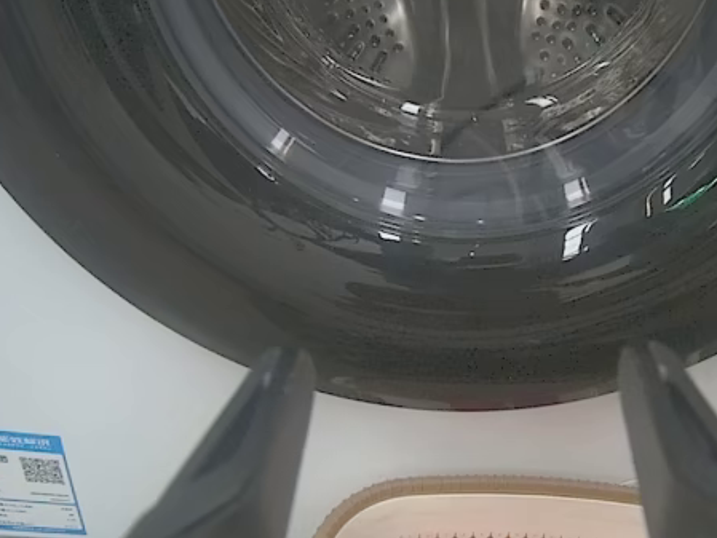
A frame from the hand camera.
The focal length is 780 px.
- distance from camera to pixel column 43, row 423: 22.0in
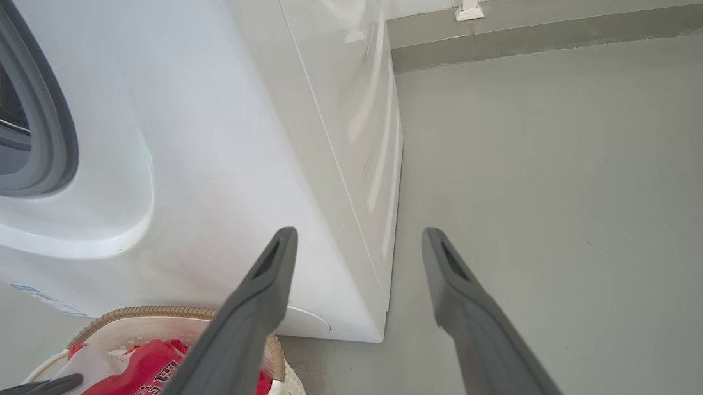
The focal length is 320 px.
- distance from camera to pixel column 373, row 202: 15.2in
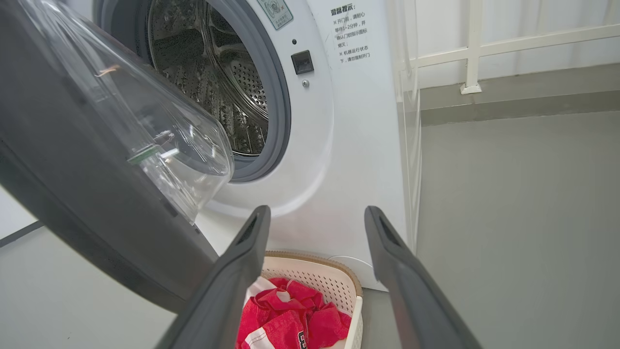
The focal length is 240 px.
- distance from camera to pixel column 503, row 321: 16.9in
